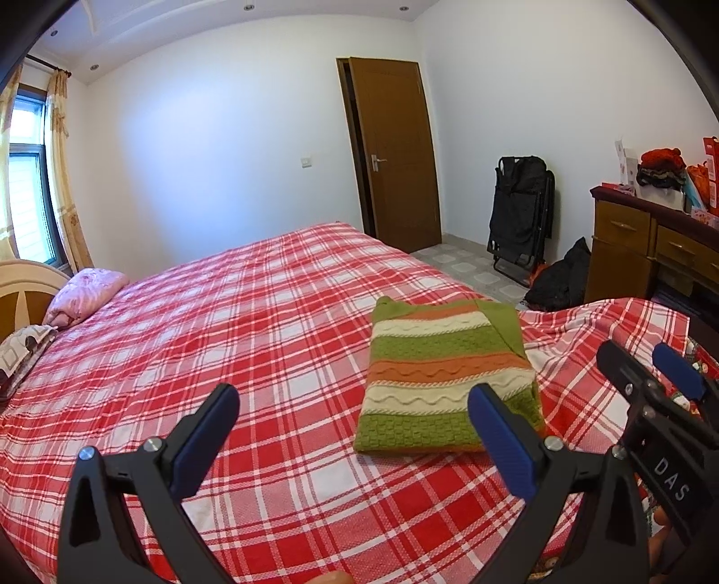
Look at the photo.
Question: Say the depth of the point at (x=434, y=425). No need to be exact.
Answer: 26 cm.

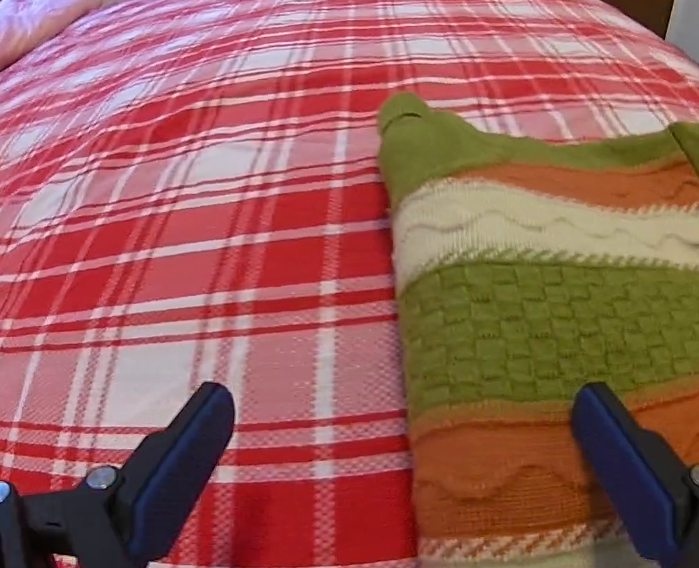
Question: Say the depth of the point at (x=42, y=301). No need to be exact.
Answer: 22 cm.

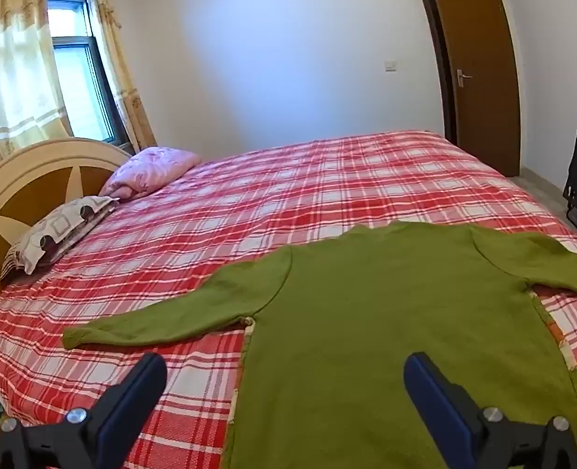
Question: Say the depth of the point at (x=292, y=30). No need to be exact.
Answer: 194 cm.

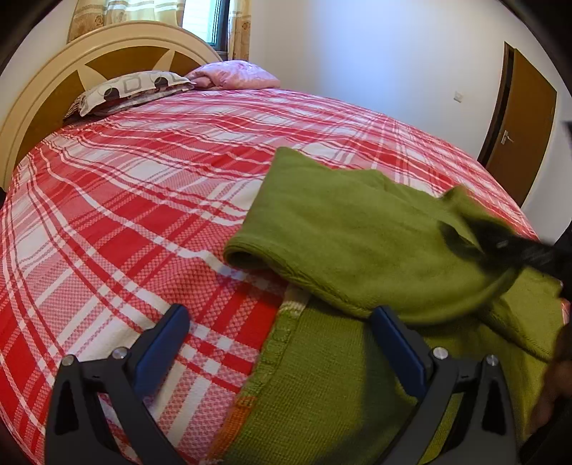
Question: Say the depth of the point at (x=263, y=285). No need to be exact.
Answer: 12 cm.

